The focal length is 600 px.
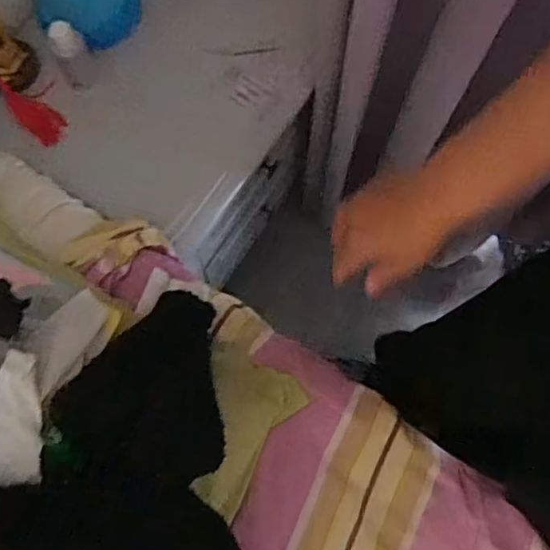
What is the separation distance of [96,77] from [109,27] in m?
0.072

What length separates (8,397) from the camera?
54.1cm

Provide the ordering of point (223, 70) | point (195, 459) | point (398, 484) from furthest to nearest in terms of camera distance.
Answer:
point (223, 70), point (398, 484), point (195, 459)

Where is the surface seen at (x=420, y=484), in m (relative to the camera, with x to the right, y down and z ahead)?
(0.161, 0.231, 0.653)

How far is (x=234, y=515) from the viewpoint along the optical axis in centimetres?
63.7

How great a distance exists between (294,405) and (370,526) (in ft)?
0.500

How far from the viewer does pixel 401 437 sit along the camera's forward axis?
675 mm

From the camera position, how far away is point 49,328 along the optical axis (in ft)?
1.964

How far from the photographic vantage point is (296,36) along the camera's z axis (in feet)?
2.883

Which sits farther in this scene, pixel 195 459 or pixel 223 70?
pixel 223 70

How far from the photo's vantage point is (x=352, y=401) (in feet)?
2.263

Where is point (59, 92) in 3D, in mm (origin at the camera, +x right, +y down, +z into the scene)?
(-301, -254, 846)

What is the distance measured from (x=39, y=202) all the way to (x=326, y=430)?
443 millimetres

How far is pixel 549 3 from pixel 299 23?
39.2 cm

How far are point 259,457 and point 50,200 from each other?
402 mm

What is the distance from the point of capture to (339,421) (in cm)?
67.8

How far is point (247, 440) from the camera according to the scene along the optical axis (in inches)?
26.38

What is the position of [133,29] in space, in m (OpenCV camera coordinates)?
(-0.204, -0.354, 0.877)

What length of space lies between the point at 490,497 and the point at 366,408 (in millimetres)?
163

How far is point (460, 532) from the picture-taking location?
64.0 cm

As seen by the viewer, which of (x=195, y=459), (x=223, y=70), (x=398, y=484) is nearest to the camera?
(x=195, y=459)
